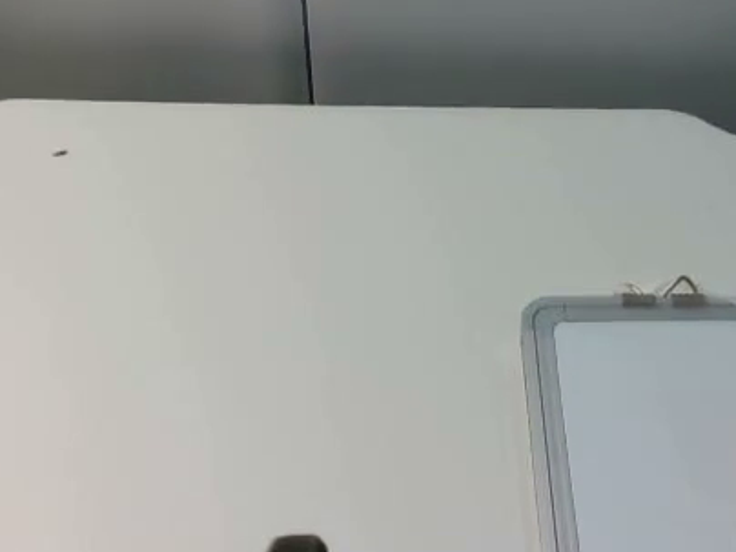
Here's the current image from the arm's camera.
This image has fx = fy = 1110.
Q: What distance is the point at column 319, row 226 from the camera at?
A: 67.5 centimetres.
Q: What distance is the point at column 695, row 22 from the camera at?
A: 74.9 centimetres.
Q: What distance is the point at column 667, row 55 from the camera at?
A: 77.0 centimetres.
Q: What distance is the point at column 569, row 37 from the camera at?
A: 76.7 centimetres.
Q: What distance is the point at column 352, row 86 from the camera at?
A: 81.9 centimetres.
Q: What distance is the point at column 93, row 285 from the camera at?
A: 64.5 centimetres.
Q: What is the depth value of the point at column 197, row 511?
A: 54.1 centimetres.
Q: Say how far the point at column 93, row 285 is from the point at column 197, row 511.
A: 16.8 centimetres.
